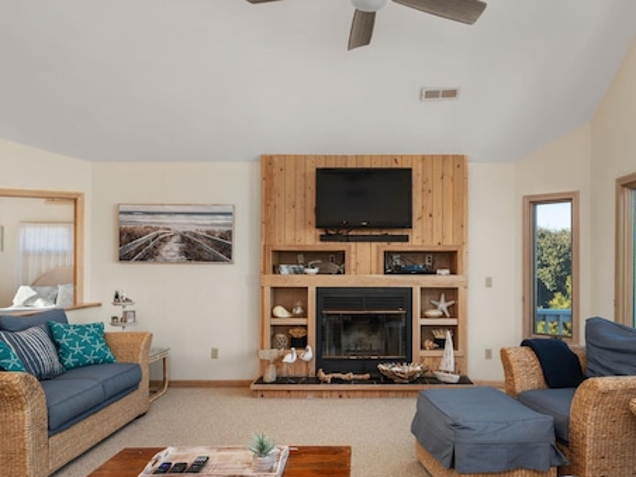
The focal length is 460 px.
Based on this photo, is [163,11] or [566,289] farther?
[566,289]

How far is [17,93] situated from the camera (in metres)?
4.34

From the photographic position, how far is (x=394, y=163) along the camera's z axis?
4945 mm

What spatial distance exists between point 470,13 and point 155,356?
3.94m

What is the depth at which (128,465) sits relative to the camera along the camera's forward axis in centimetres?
229

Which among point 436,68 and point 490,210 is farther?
point 490,210

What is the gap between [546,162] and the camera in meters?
4.70

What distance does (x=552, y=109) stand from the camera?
13.9 feet

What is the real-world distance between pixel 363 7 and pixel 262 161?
2709 millimetres

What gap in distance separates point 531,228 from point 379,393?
240cm

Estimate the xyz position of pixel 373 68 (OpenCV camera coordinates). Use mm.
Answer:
(489, -1463, 4014)

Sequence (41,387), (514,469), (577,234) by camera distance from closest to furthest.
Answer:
(514,469)
(41,387)
(577,234)

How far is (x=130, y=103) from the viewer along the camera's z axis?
14.7 ft

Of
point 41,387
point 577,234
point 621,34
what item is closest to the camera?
point 41,387

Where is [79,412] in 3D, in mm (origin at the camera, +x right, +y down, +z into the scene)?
(-1590, 1178, 3257)

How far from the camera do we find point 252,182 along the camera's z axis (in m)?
5.24

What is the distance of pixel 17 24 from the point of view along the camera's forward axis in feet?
12.2

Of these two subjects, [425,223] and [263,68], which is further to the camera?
[425,223]

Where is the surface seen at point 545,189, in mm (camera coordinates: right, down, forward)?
(2409, -523, 4710)

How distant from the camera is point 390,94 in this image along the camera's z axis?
4253 mm

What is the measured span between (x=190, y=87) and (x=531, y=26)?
291 centimetres

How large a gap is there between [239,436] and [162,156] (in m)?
3.11

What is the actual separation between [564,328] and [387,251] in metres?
2.03
